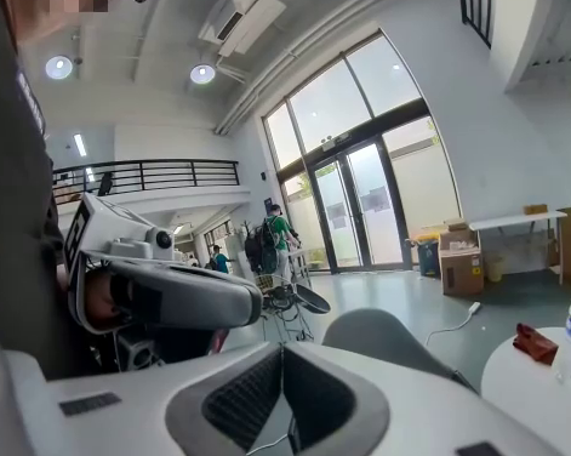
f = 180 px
* **the point at (138, 115) distance from viewpoint:** 3.37 m.
* **distance the point at (289, 186) to the point at (189, 135):** 3.00 m.
* **the point at (354, 203) / the point at (138, 115) distance:** 5.27 m.
* **the point at (354, 203) z distance from camera:** 3.34 m.
* **the point at (289, 186) depth from viewpoint:** 4.33 m.
* **depth reading for the point at (292, 118):** 3.98 m.
* **the point at (360, 141) depth (from camera):** 3.06 m.
* **the point at (189, 135) depth value:** 4.33 m.
